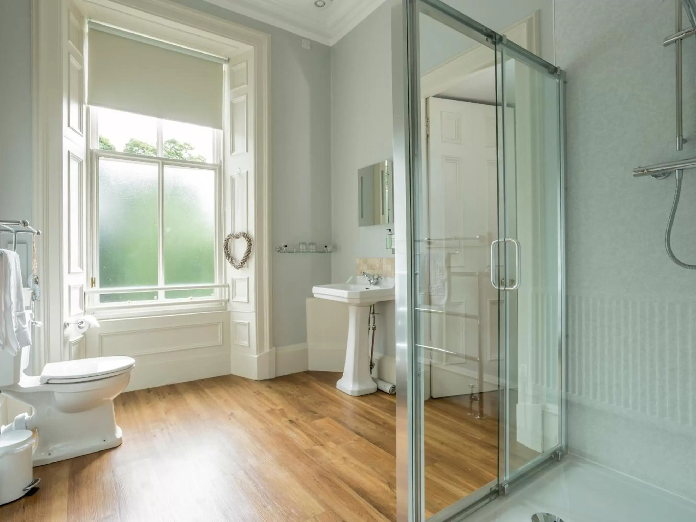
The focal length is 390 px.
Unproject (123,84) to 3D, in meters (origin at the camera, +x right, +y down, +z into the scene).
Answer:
(-1.85, -1.45, 3.11)

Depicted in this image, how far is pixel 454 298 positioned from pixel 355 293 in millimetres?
1336

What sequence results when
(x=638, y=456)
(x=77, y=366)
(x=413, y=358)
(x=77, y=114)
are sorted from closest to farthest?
(x=413, y=358)
(x=638, y=456)
(x=77, y=366)
(x=77, y=114)

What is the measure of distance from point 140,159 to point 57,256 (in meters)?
1.16

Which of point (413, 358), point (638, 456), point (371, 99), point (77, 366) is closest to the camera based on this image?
point (413, 358)

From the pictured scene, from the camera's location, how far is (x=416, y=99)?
4.50 feet

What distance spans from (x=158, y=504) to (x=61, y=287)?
5.31ft

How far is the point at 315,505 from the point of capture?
5.44ft

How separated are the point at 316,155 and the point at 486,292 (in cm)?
263

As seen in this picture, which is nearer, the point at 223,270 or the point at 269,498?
the point at 269,498

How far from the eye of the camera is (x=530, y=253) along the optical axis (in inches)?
69.8

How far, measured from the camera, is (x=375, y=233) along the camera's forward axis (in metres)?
3.38

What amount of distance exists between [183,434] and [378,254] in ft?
6.47

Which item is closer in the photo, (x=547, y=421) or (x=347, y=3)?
(x=547, y=421)

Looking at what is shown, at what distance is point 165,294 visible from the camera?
3385mm

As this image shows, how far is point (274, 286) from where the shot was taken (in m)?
3.56

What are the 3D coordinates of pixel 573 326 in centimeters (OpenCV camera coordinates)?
(106, 31, 186)

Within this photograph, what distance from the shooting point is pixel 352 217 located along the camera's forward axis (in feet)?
12.0

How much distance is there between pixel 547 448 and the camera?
1.85 m

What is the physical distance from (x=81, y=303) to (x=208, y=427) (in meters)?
1.41

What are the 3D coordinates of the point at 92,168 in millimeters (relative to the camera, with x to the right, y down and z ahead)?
(-2068, -743, 3032)

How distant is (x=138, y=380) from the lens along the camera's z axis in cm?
311

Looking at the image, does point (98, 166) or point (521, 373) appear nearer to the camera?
point (521, 373)
